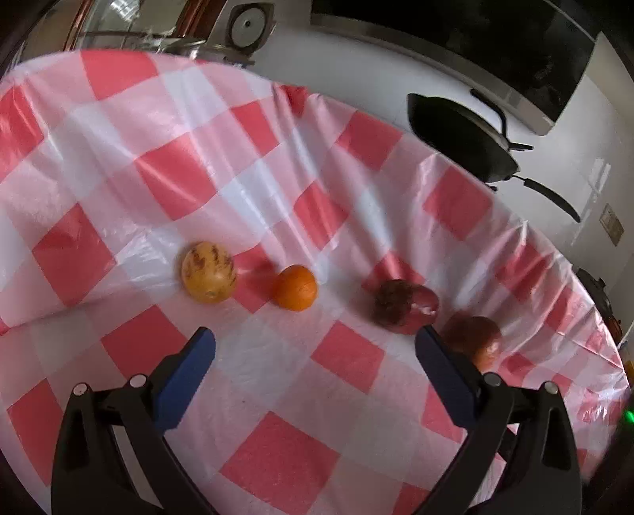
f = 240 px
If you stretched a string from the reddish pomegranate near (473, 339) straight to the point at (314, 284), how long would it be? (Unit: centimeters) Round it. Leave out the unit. 17
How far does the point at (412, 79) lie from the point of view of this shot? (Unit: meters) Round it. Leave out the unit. 0.60
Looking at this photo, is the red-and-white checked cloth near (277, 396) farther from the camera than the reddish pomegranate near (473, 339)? nope
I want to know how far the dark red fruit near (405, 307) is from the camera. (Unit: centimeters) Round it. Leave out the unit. 21
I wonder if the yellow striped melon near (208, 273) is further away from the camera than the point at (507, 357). nope
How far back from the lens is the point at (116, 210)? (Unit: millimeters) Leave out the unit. 124
